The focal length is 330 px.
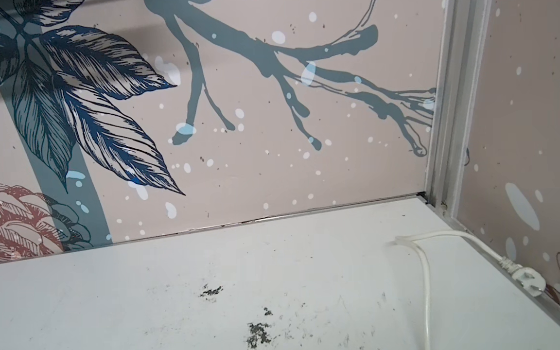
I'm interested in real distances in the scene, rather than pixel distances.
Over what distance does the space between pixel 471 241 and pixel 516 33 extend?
235 mm

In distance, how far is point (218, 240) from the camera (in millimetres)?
489

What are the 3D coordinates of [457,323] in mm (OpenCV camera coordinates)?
(172, 138, 326)

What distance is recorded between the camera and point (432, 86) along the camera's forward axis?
1.762ft

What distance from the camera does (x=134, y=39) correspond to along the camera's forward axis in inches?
18.12

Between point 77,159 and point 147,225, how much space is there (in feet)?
0.486

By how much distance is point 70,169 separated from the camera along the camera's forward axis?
500 millimetres

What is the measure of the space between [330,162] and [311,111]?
87mm

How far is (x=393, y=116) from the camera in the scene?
546 mm

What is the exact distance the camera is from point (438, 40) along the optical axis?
20.22 inches

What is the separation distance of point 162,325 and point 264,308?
0.387 feet

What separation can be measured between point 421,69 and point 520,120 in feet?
0.500

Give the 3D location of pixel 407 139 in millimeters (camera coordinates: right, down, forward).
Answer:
(203, -51, 562)

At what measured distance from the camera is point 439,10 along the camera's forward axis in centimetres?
49.9

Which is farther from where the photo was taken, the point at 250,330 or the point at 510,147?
the point at 510,147

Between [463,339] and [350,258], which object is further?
[350,258]

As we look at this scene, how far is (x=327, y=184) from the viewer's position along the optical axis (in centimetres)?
57.2

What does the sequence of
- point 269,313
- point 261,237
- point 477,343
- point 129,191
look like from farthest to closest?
point 129,191 → point 261,237 → point 269,313 → point 477,343

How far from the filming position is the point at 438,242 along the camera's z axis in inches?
17.37

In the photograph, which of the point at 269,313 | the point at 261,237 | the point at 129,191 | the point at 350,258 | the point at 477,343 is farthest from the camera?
the point at 129,191

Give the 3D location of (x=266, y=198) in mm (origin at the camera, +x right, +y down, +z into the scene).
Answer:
(-25, 40, 565)

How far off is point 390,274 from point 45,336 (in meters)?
0.411

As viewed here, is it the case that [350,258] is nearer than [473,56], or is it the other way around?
[350,258]
